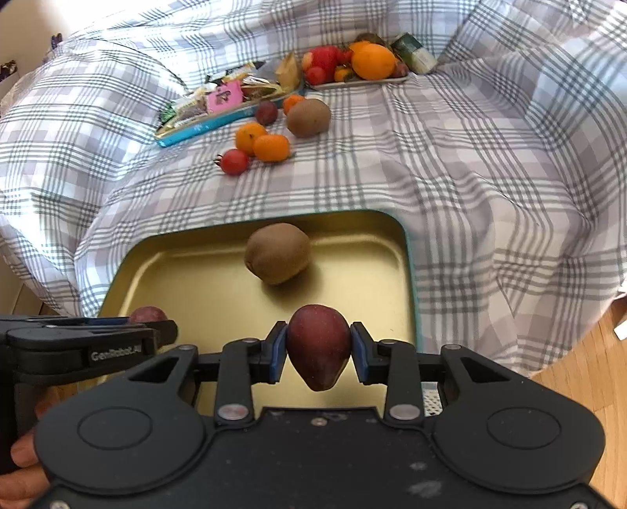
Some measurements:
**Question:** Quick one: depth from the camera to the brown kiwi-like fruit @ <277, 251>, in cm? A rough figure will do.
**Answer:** 24 cm.

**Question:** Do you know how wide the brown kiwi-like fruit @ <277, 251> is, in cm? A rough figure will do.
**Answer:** 6 cm.

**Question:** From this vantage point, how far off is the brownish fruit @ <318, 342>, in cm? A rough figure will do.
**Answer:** 12 cm.

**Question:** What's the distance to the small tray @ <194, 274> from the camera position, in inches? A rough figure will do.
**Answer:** 11 in.

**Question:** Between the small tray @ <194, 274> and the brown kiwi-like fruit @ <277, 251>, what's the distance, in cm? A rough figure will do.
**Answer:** 11 cm.

